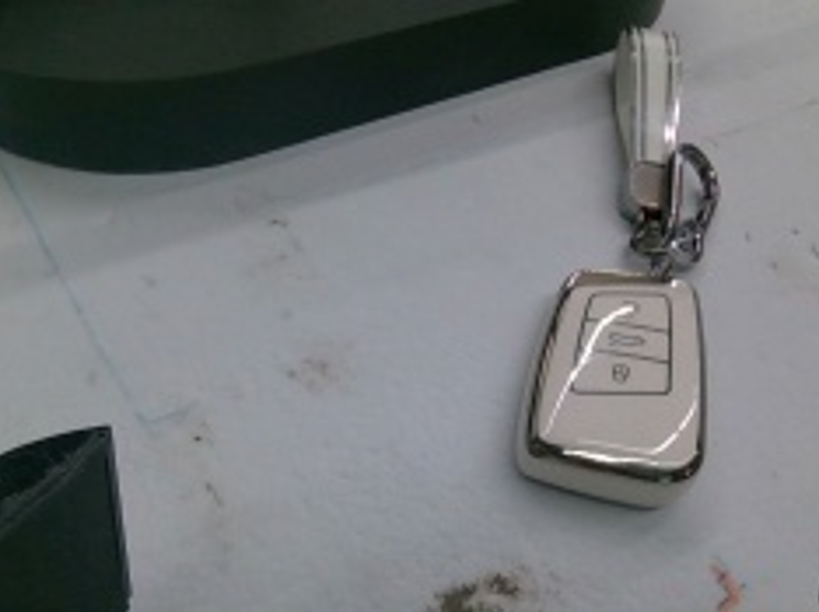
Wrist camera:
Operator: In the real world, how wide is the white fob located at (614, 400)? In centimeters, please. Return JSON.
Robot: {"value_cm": 3.9}
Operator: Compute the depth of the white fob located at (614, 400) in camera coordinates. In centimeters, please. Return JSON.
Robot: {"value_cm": 17.6}
